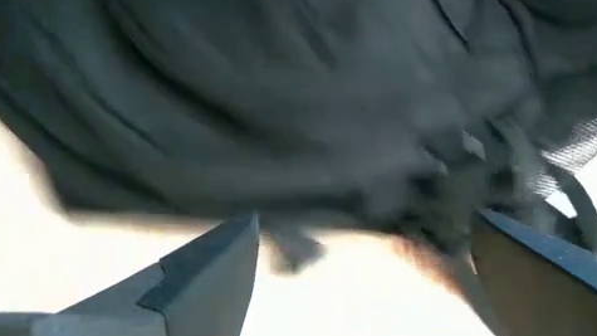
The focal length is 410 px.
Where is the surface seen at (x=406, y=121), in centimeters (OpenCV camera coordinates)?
(8.0, -3.4, 29.4)

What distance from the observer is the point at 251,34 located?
0.836 feet

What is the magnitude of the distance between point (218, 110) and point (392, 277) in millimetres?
169

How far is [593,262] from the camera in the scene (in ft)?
0.228

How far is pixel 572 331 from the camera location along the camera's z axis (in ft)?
0.215

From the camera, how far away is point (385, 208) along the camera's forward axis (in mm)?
300

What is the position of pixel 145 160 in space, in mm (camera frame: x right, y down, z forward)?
(-92, -5, 253)

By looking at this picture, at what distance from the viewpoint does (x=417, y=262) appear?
30.3 cm

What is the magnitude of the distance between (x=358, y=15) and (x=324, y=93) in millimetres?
57

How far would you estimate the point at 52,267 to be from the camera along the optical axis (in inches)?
8.89

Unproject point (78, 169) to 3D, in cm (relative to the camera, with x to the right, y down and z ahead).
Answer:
(-12.4, 0.1, 24.1)

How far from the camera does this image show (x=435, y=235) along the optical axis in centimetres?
31.0

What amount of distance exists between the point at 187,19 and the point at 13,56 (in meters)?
0.098

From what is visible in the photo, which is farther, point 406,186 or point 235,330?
point 406,186

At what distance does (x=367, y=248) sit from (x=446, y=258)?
71 millimetres

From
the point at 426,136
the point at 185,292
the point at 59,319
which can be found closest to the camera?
the point at 59,319

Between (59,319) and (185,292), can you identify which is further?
(185,292)

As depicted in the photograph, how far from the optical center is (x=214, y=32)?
0.254 m

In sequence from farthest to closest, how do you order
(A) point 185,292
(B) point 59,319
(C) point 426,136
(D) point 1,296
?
(C) point 426,136 > (D) point 1,296 > (A) point 185,292 > (B) point 59,319

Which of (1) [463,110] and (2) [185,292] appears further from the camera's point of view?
(1) [463,110]

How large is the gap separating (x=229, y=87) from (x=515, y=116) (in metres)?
0.235

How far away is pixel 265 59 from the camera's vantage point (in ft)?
0.846

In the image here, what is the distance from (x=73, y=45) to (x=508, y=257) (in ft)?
0.834
